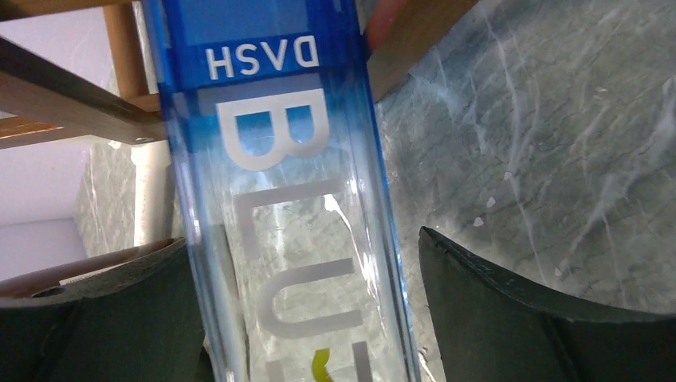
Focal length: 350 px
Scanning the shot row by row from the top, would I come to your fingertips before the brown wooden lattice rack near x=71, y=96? no
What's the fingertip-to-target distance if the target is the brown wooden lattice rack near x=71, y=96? 4 inches
